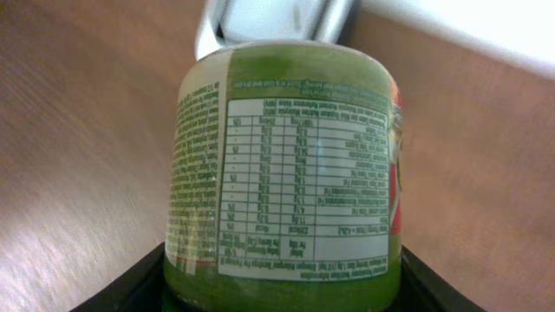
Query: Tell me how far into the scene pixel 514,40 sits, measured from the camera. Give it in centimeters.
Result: 20.8 cm
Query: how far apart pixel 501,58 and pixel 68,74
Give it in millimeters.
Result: 404 mm
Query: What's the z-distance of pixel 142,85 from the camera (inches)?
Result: 10.9 in
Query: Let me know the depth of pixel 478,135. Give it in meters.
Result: 0.202 m
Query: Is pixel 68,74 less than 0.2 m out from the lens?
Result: No
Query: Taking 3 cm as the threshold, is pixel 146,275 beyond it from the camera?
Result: Yes
